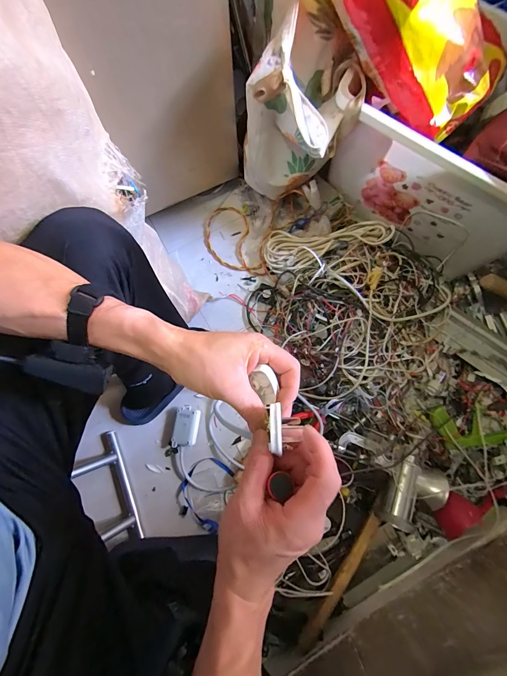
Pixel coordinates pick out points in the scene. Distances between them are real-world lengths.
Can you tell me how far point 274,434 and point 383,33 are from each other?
2.066 feet

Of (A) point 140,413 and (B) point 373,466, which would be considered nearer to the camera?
(B) point 373,466

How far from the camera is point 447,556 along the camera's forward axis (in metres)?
0.60

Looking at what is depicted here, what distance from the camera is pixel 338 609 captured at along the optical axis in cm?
62.7

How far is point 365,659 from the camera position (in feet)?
1.52

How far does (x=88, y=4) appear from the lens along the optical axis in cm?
38.5

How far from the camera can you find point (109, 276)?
383 millimetres

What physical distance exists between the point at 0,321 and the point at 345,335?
0.60 metres

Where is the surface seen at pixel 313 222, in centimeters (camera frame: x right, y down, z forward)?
(15.5, -30.1, 77.7)

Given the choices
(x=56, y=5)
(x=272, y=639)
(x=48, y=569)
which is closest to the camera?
(x=48, y=569)

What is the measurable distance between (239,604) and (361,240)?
72.4 centimetres

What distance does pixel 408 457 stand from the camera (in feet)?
2.09

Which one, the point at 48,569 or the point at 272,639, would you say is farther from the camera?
the point at 272,639

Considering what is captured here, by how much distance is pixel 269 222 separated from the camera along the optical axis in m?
0.81

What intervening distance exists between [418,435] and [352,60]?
0.77 meters

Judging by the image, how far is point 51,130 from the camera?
1.008 ft

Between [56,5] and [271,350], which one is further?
[56,5]

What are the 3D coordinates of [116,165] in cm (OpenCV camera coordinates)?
(-20.5, -25.8, 44.7)

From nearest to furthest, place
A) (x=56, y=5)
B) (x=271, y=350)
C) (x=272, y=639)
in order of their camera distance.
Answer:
(x=271, y=350) < (x=56, y=5) < (x=272, y=639)

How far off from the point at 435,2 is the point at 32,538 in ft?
2.97

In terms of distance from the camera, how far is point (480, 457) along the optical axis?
2.126 ft

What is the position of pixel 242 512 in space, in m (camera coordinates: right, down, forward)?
(-0.009, 0.141, 0.241)

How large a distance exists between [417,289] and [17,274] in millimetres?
755
